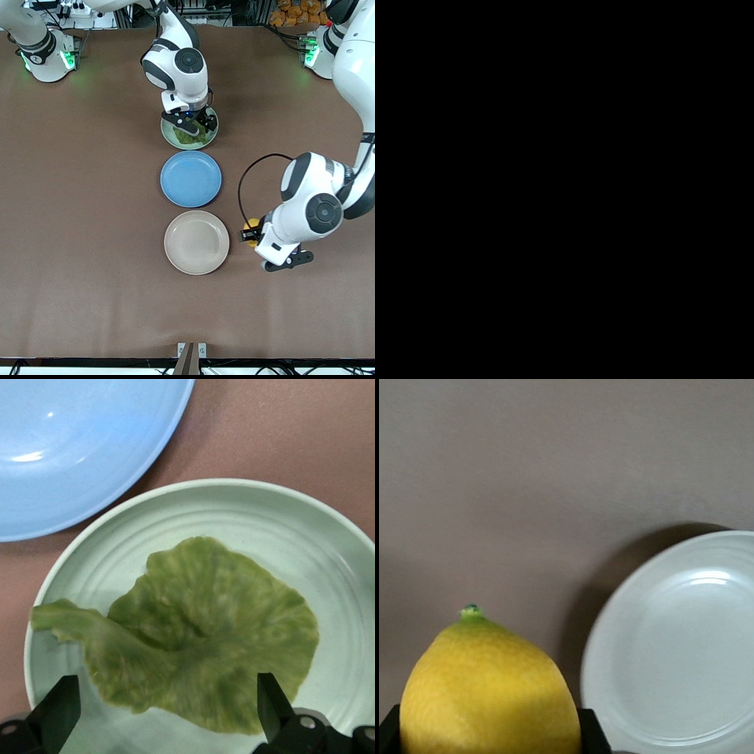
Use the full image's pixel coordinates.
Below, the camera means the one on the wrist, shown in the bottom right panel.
Operator: Which one is farther, camera-wise: the spot at [722, 422] or the lemon near [489, 723]?
Robot: spot at [722, 422]
Operator: Check which of the spot at [736, 558] and the spot at [389, 381] is farther from the camera.
Robot: spot at [736, 558]
Operator: The lemon near [489, 723] is how far from the spot at [623, 506]? Answer in cm. Round it.
Robot: 20
Operator: Distance of the spot at [566, 507] relative to the spot at [655, 538]? Answer in cm. Round it.
Robot: 7
